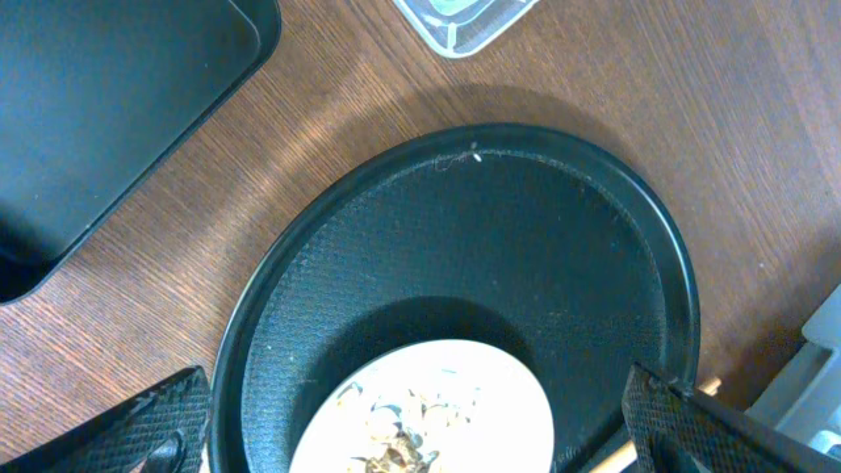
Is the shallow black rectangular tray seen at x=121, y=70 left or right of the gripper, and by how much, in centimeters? Left by 14.8 centimeters.
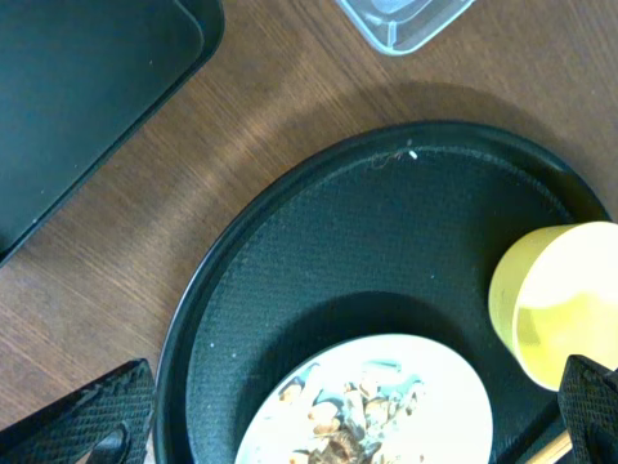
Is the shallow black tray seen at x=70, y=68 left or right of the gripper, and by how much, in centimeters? Left by 14.6 centimeters.
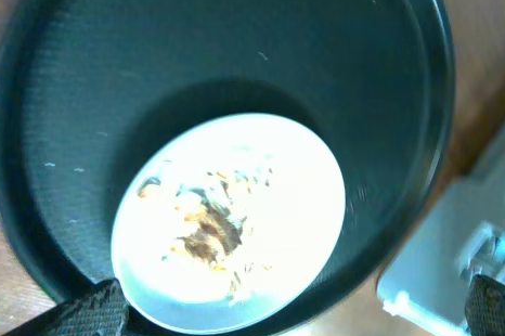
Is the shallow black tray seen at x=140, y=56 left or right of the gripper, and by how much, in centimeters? Left by 9.6 centimeters.
